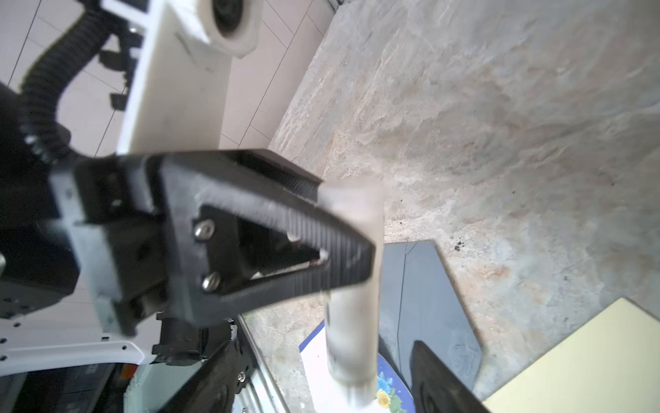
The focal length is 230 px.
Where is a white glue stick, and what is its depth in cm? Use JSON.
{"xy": [351, 198], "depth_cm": 8.3}
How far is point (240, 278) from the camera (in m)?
0.107
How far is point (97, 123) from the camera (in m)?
0.480
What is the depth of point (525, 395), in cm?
20.4
